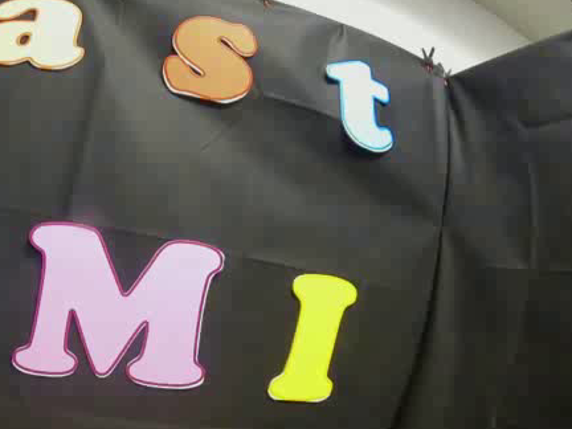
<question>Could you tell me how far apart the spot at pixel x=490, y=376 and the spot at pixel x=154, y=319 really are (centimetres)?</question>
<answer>83.4 centimetres</answer>
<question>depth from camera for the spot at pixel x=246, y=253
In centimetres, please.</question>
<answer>82.8 centimetres</answer>
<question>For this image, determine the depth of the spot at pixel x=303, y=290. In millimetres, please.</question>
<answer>877 millimetres</answer>
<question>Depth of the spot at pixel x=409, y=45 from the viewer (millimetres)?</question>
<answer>1269 millimetres</answer>
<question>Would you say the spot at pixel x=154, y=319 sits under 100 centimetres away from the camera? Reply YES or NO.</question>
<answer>YES</answer>
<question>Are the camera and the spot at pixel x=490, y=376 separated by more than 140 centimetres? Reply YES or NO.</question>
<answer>NO</answer>
